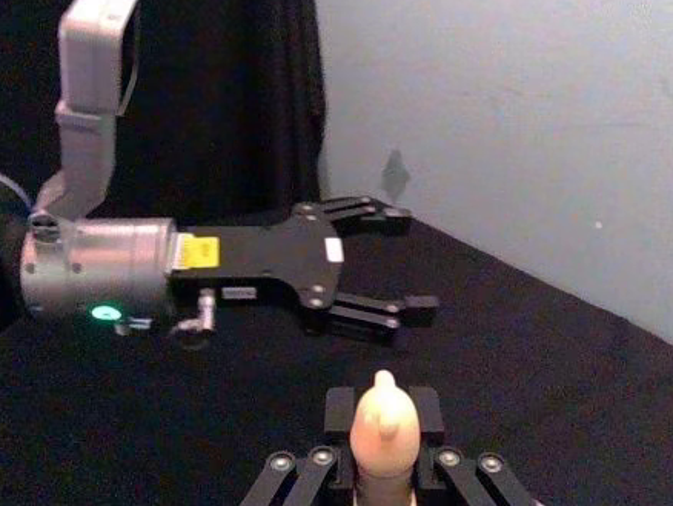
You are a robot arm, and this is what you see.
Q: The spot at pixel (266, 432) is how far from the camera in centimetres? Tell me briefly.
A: Estimated at 42.5 cm.
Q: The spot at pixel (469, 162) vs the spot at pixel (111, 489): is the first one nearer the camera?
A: No.
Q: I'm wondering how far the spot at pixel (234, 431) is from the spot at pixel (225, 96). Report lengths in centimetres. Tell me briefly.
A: That's roughly 64.5 cm.
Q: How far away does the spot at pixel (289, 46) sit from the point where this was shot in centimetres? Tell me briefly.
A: Somewhere near 92.1 cm.
